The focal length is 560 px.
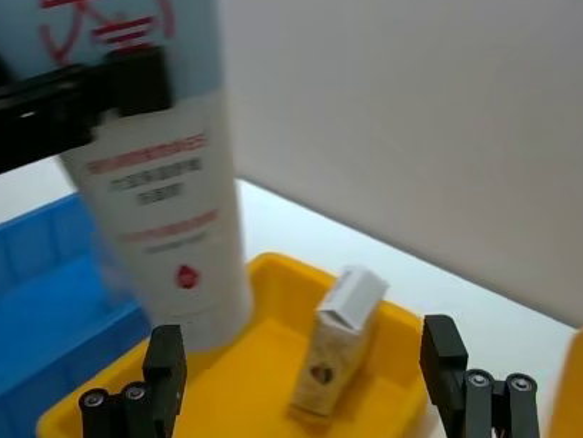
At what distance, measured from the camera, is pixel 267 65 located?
0.632 m

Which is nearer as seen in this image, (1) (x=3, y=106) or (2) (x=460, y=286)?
(1) (x=3, y=106)

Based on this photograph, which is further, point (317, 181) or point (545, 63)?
point (317, 181)

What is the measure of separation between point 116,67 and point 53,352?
274 millimetres

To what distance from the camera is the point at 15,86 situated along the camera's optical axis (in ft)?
0.484

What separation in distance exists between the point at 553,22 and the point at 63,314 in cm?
47.6

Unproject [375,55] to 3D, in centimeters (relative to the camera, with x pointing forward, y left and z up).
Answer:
(55.5, -8.0, 15.8)

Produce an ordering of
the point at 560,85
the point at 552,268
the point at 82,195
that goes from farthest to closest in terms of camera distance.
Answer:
1. the point at 552,268
2. the point at 560,85
3. the point at 82,195

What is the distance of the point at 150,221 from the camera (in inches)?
7.57

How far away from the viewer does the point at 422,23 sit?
0.515 m

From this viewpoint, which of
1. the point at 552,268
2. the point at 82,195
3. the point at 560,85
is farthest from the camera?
the point at 552,268

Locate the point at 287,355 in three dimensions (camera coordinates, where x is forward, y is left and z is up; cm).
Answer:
(48.0, 0.3, -11.8)

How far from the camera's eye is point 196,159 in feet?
0.609

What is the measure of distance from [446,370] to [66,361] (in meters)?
0.296

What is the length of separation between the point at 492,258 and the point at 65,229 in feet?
1.395

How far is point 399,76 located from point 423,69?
0.084 feet

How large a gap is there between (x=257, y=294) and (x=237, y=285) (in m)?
0.262

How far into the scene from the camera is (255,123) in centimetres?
68.2

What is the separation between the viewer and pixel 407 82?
0.549 metres

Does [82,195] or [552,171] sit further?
[552,171]

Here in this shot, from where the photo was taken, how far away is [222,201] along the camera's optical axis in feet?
0.661

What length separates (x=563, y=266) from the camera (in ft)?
1.763

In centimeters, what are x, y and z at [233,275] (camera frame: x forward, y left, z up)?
(22.5, 2.3, -2.3)
